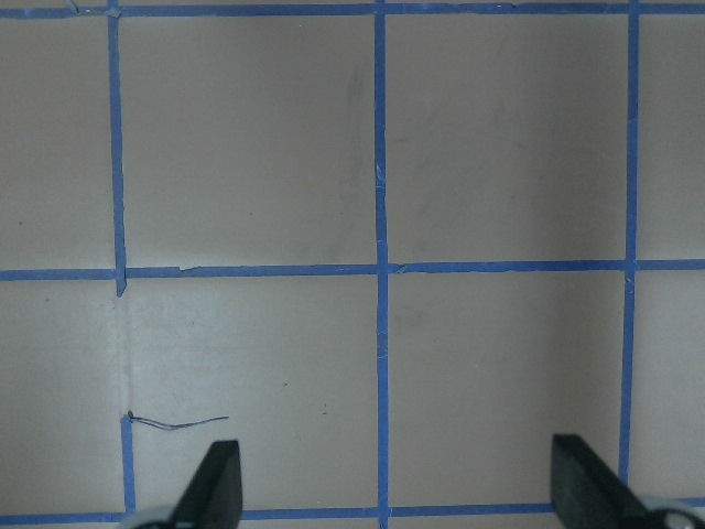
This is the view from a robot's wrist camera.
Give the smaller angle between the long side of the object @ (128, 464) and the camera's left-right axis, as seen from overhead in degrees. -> 89 deg
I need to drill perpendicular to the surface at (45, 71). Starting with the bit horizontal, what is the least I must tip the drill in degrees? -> 90 deg
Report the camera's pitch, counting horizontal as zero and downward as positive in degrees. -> 86 deg
